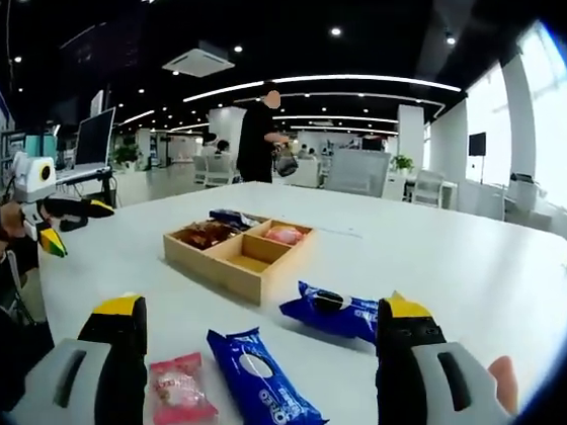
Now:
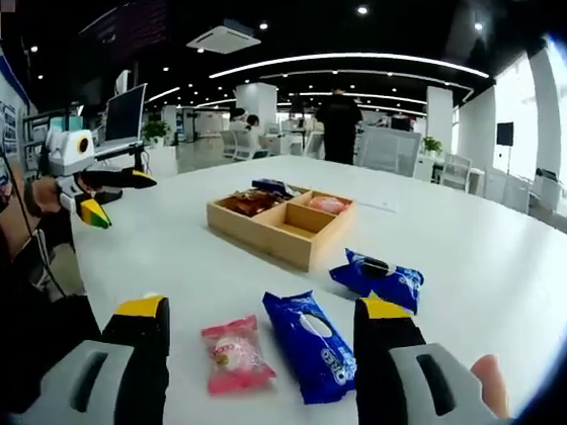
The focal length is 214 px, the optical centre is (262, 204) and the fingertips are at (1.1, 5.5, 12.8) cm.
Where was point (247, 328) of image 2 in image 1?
[191, 365]
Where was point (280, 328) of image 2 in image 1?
[224, 366]
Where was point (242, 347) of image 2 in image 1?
[184, 383]
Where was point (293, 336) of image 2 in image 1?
[235, 375]
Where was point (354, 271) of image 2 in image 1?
[307, 305]
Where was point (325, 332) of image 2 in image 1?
[266, 372]
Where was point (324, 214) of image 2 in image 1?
[280, 245]
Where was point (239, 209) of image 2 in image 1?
[193, 242]
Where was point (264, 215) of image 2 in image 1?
[219, 247]
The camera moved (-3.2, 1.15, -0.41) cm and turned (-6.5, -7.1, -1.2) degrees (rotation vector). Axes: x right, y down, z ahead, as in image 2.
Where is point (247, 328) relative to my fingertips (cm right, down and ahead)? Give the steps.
In image 1: (191, 365)
Lens distortion: too large to triangulate
Depth by eye ≈ 16.0 cm
Right of the camera ≈ -1.3 cm
Down from the camera ≈ 10.6 cm
From the fingertips = (right, down, depth) - fingertips = (-1.3, 10.6, 16.0) - (1.1, 5.5, 12.8) = (-2.4, 5.1, 3.2) cm
If I closed now, would that point be between the fingertips? no
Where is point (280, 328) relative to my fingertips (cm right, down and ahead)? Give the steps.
In image 1: (224, 366)
Lens distortion: too large to triangulate
Depth by eye ≈ 15.3 cm
Right of the camera ≈ 1.5 cm
Down from the camera ≈ 10.2 cm
From the fingertips = (right, down, depth) - fingertips = (1.5, 10.2, 15.3) - (1.1, 5.5, 12.8) = (0.4, 4.7, 2.5) cm
If I closed now, would that point be between the fingertips? no
